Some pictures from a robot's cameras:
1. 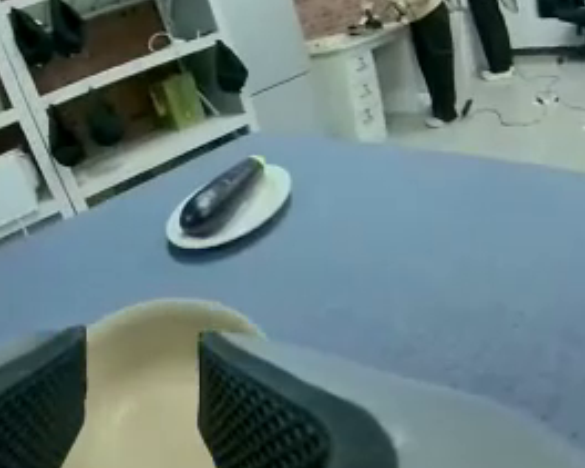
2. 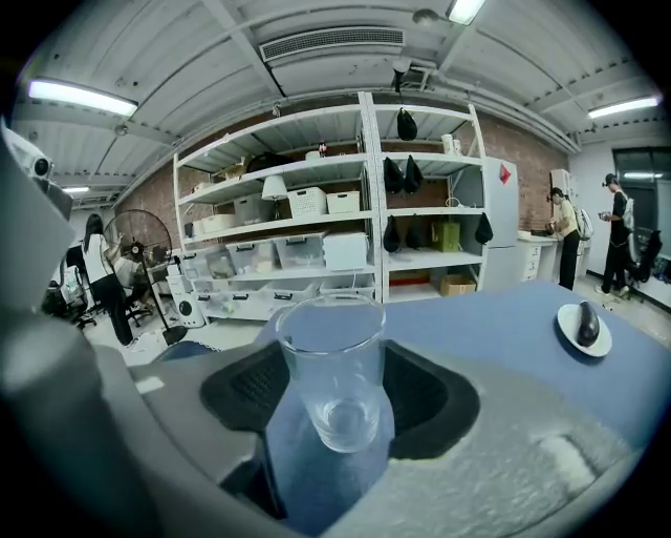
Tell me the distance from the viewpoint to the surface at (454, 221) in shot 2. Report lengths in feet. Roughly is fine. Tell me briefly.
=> About 5 feet.
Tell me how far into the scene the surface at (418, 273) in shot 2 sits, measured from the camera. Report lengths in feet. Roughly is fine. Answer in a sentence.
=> The surface at (418, 273) in shot 2 sits about 6 feet away.
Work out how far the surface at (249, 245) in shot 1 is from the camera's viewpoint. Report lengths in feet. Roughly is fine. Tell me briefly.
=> Somewhere near 1 foot.
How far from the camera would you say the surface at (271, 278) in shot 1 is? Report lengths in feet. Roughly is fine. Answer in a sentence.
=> It's roughly 1 foot from the lens.
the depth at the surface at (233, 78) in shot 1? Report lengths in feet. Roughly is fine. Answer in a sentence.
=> I'd estimate 5 feet.
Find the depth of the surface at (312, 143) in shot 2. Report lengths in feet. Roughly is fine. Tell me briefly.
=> About 5 feet from the camera.
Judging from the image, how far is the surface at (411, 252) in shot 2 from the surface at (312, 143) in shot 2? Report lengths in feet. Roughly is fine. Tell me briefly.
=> About 5 feet apart.
